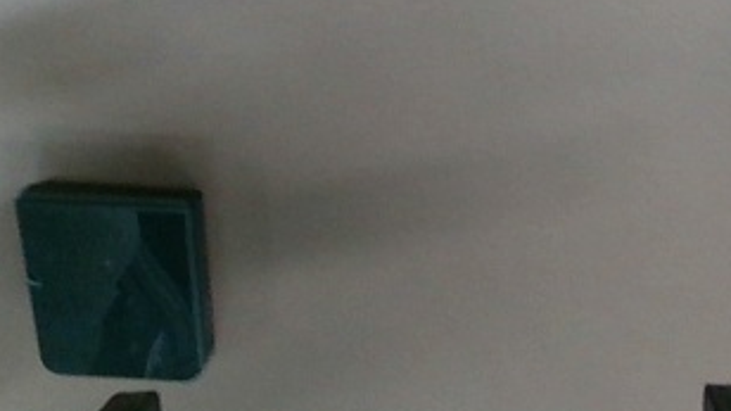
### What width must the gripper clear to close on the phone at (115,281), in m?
Around 0.075 m, I'd say.

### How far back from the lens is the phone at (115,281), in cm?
Somewhere near 37.4 cm.

